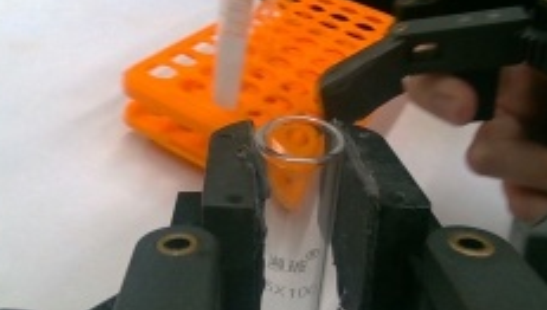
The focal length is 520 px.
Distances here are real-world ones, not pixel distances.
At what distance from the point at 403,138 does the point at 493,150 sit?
0.169 meters

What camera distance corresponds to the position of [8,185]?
26.6 cm

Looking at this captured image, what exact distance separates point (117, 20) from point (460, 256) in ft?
1.396

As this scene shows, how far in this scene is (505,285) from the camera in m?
0.066

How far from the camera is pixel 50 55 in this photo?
37.5 centimetres

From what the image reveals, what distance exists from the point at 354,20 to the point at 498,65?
9.25 inches

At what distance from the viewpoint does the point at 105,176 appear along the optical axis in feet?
0.947

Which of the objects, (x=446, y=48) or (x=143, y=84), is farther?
(x=143, y=84)

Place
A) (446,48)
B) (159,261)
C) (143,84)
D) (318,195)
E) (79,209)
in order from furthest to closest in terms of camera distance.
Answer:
1. (143,84)
2. (79,209)
3. (446,48)
4. (318,195)
5. (159,261)

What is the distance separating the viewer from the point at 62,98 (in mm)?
337

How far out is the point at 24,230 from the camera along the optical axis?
245 mm

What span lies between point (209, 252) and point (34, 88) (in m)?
0.314

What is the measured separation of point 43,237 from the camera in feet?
0.803

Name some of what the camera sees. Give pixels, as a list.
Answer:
- clear glass test tube [290, 266]

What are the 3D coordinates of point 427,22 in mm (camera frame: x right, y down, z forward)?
(59, -51, 203)

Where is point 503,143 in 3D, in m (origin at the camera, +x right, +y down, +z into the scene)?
(0.093, -0.005, 0.215)

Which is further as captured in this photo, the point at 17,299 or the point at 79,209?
the point at 79,209

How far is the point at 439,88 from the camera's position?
0.209m
